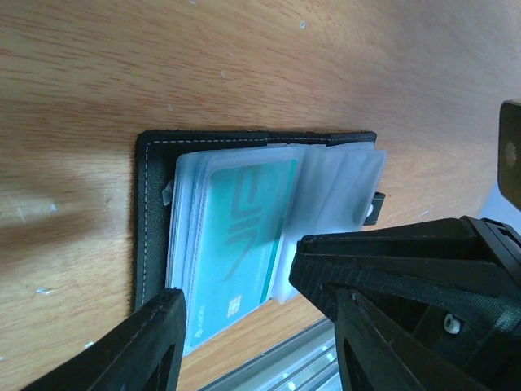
- After spinning the image a full circle, would the card holder @ [159, 148] lie right or left of centre?
- Left
- Trimming one side off the image so that the card holder @ [159, 148] stays in, which side goes, the left or right?
- Right
